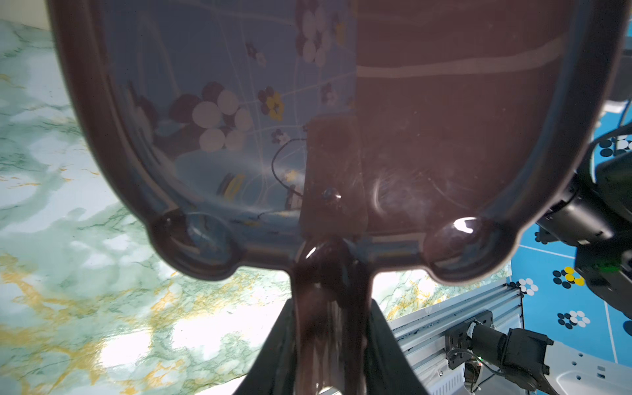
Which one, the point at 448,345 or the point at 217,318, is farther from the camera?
the point at 448,345

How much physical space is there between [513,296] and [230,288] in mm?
798

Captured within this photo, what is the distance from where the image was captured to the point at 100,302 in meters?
0.197

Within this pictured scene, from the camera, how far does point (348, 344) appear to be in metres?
0.068

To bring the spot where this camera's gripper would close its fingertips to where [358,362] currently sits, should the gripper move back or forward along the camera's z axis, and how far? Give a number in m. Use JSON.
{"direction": "back", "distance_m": 0.031}

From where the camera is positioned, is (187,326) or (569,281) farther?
(569,281)

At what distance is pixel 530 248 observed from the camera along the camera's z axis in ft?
2.180

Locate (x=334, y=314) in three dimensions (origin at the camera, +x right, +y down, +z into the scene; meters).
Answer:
(0.002, 0.042, 0.076)

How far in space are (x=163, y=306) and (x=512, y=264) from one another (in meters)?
0.890

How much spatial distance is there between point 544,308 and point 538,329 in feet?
0.215

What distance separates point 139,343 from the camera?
0.209m

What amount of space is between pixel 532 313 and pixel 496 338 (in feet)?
1.115

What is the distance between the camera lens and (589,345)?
0.582 m

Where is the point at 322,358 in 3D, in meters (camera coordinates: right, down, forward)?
(-0.002, 0.050, 0.067)

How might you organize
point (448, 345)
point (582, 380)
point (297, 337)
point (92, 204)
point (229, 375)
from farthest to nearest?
point (448, 345) > point (582, 380) > point (229, 375) > point (92, 204) > point (297, 337)

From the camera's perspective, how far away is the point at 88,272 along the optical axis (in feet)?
0.639

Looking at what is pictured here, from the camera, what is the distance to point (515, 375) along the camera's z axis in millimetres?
397

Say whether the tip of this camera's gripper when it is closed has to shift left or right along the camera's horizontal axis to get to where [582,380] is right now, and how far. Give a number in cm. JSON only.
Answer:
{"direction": "right", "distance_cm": 38.0}

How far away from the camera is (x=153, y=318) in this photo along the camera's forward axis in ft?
0.708

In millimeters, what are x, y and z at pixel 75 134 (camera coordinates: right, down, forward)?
(-227, -40, 197)

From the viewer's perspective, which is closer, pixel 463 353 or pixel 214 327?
pixel 214 327

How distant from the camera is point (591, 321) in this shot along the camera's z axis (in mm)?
581

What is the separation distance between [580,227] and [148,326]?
0.425 metres

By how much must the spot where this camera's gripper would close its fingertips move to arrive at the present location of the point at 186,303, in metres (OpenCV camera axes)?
(-0.149, 0.067, 0.137)

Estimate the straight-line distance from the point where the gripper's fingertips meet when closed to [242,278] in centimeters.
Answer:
20.5

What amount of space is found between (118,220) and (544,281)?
96.2cm

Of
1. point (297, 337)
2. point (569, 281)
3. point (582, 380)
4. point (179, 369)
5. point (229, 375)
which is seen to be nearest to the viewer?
point (297, 337)
